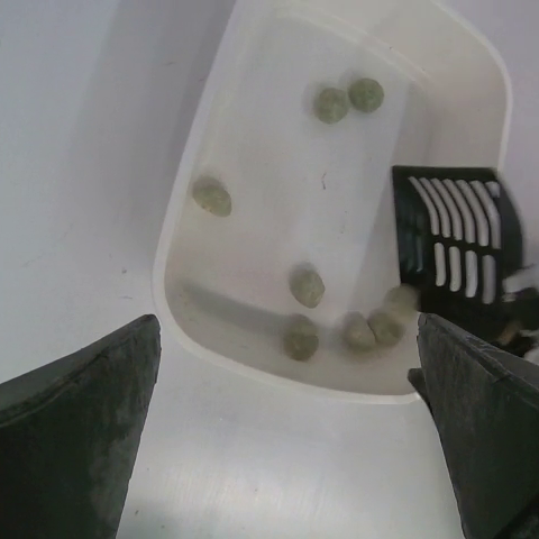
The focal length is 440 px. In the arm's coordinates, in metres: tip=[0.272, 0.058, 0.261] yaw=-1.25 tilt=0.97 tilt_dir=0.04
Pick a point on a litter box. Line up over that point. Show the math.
Litter box: pixel (307, 182)
Where the gripper would land: (186, 303)
Offset right in the picture ≈ 0.113 m
Offset up in the picture ≈ 0.113 m
Picture right, in the arm's axes = (cos(yaw), sin(yaw)) = (cos(-1.25), sin(-1.25)) = (0.315, -0.949)
Picture up, in the arm's axes = (-sin(yaw), cos(yaw)) = (0.949, 0.315)
Move = offset right * picture right + offset up * picture up = 0.113 * (0.315, -0.949) + 0.113 * (0.949, 0.315) = (0.143, -0.072) m
Target = tip + move = (0.272, 0.058) + (0.143, -0.072) = (0.415, -0.014) m
Distance to move = sqrt(0.143^2 + (-0.072)^2) = 0.160 m
Lined up already (within 0.02 m)? 0.160 >= 0.02, so no
